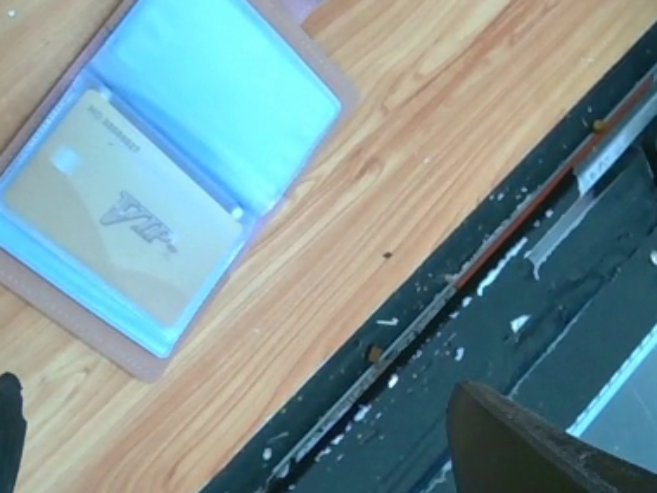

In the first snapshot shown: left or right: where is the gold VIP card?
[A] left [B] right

A

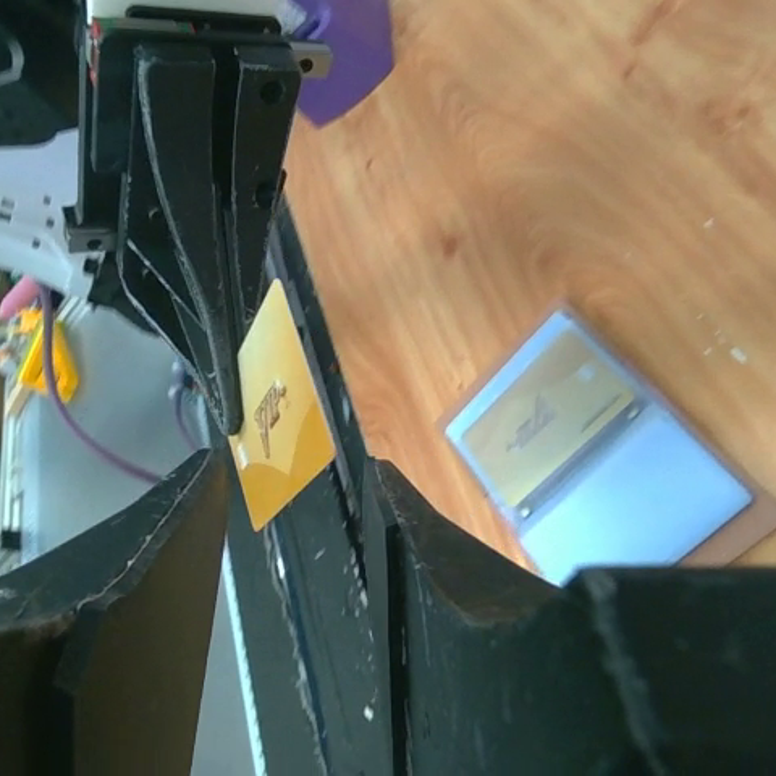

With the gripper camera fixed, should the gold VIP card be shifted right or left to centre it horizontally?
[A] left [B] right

A

